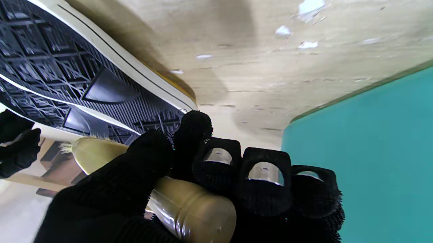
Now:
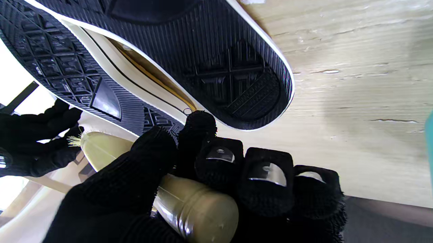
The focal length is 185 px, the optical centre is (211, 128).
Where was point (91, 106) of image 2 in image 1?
[63, 126]
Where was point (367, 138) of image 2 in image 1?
[262, 135]
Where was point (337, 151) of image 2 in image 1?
[249, 140]
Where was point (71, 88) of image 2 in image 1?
[44, 115]
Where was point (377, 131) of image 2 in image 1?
[265, 132]
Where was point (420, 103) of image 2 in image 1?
[278, 121]
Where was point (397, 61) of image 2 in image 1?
[259, 104]
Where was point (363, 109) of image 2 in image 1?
[253, 122]
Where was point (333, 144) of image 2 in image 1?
[245, 137]
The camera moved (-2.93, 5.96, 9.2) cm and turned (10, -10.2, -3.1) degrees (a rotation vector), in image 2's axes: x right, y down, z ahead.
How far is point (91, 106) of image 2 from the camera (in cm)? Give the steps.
Match in image 1: (63, 126)
Lens distortion: small
Corrected for the turn = (63, 126) rotated by (-10, 10.2, 3.1) degrees = (109, 151)
Shift in y = 151 - 106 = 45 px
Pixels from centre = 151 - 128 = 23 px
Depth = (focal length * move down - pixels from centre * move ahead) / shift = (185 * 5.96 - 23 * 9.2) / 45 = (1102.6 - 211.6) / 45 = 891 / 45 = 19.8 cm
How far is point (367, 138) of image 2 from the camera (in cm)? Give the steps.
Match in image 1: (262, 135)
Lens distortion: small
Corrected for the turn = (262, 135) rotated by (-10, 10.2, 3.1) degrees = (300, 174)
Shift in x = 300 - 367 = -67 px
Pixels from centre = 300 - 211 = 89 px
Depth = (focal length * move right - pixels from centre * move ahead) / shift = (185 * (-2.93) - 89 * 9.2) / (-67) = (-542.05 - 818.8) / (-67) = -1360.85 / (-67) = 20.3 cm
